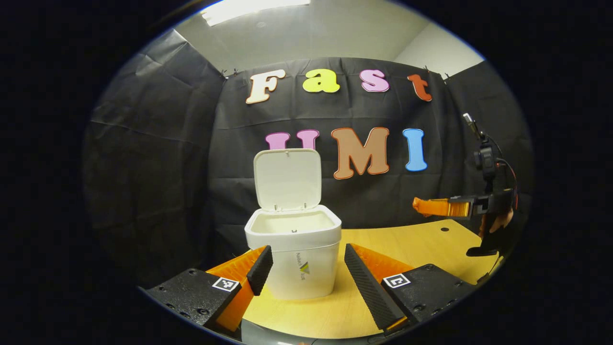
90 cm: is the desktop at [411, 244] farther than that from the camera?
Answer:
No.
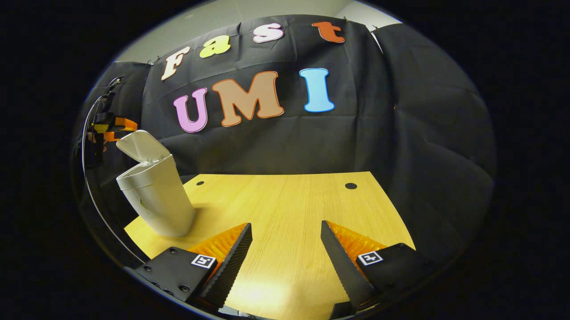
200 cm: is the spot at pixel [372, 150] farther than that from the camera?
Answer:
No.
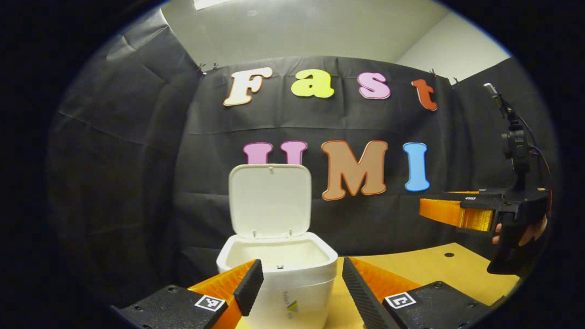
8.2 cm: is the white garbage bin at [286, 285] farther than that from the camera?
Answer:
Yes.
